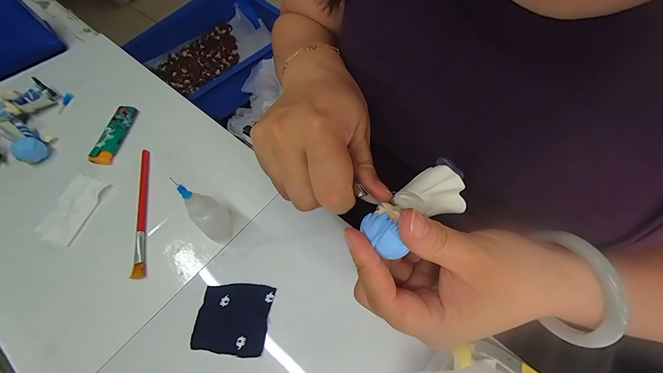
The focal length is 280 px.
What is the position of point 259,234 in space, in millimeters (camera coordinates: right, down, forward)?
(-72, 48, 284)

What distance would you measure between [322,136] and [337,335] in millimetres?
178

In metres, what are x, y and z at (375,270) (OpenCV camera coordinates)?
(0.021, 0.040, 0.134)

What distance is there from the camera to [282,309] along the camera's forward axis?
9.87 inches

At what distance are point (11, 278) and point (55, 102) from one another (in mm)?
225

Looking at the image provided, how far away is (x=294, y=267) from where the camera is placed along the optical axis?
0.872 ft

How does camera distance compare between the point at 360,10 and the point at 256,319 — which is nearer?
the point at 360,10

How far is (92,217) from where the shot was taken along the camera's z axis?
0.948 feet

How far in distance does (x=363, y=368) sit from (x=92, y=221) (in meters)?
0.296

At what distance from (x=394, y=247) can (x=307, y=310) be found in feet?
0.487

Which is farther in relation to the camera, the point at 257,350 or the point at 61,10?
the point at 61,10

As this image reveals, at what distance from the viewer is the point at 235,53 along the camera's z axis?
3.304 ft

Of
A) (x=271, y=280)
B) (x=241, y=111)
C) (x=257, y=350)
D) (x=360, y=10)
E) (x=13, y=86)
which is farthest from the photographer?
(x=241, y=111)

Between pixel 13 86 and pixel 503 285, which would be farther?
pixel 13 86

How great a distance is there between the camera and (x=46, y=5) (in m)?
0.453

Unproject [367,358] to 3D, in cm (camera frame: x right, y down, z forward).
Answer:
(2.8, 13.5, 22.2)

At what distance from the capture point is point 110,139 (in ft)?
1.074

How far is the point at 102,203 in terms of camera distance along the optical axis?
0.297m

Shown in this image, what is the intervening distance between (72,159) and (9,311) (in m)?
0.170

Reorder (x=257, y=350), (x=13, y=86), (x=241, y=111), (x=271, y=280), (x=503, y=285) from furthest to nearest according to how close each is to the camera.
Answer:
(x=241, y=111) → (x=13, y=86) → (x=271, y=280) → (x=257, y=350) → (x=503, y=285)

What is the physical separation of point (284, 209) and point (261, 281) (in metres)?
0.073

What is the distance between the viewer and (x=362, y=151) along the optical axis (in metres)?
0.164

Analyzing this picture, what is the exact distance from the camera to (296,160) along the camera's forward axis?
0.151 metres
